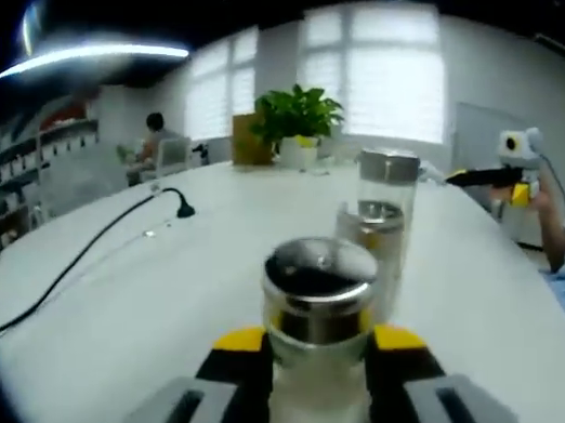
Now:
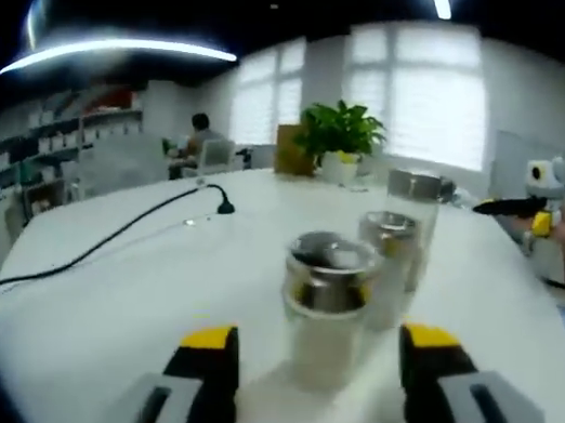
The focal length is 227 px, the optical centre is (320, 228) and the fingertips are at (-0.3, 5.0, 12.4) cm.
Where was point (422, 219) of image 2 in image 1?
[399, 201]
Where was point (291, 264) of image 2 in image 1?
[267, 288]
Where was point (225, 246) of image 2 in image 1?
[192, 250]
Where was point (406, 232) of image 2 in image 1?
[389, 224]
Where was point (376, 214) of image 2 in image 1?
[353, 206]
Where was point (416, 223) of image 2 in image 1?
[399, 212]
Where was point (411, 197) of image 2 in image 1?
[387, 181]
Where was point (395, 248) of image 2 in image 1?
[379, 242]
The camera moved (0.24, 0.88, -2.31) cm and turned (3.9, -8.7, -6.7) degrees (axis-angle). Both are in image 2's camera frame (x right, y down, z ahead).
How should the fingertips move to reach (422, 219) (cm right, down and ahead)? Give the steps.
In image 1: (399, 201)
Lens distortion: too large to triangulate
Depth by eye: about 19.6 cm
Right of the camera: about 9.6 cm
Down from the camera: about -0.9 cm
Offset = (right, down, depth) - fingertips = (9.6, -0.9, 19.6) - (-0.3, 5.0, 12.4) = (9.9, -5.9, 7.2) cm
Between the fingers? no
